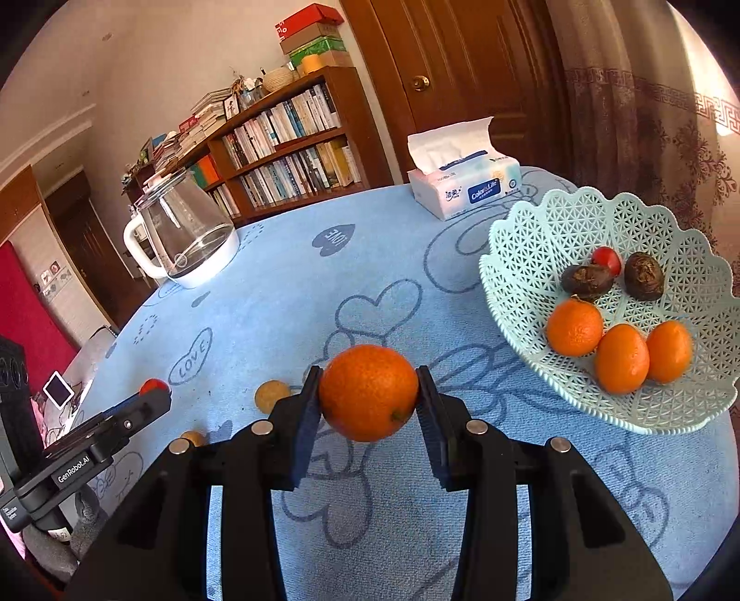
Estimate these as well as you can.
> distance from camera to the spot at pixel (398, 242)?
(1) 308 millimeters
(2) 166 millimeters
(3) 572 millimeters
1
> Tell me the distance from the camera to the spot at pixel (600, 254).
(1) 20 millimeters
(2) 41 millimeters
(3) 82 millimeters
(4) 166 millimeters
4
> I'd like to know the distance between the spot at pixel (278, 458) and the spot at pixel (204, 225).
(1) 447 millimeters
(2) 285 millimeters
1
> What distance separates the spot at pixel (204, 225) from the camera?
(1) 272 millimeters
(2) 402 millimeters
(3) 125 millimeters
(4) 184 millimeters
2
> Would you say the spot at pixel (278, 458) or the spot at pixel (536, 85) is farther from the camera?
(1) the spot at pixel (536, 85)
(2) the spot at pixel (278, 458)
1
> Report the depth value at the spot at pixel (321, 254).
(1) 347 millimeters
(2) 85 millimeters
(3) 172 millimeters
1
> What distance is the spot at pixel (200, 113) from the camera at?
(1) 1450 millimeters
(2) 1035 millimeters
2
> Give an estimate of the distance between the spot at pixel (536, 85) and the spot at pixel (398, 242).
(1) 1041 millimeters
(2) 734 millimeters
(3) 1477 millimeters
1
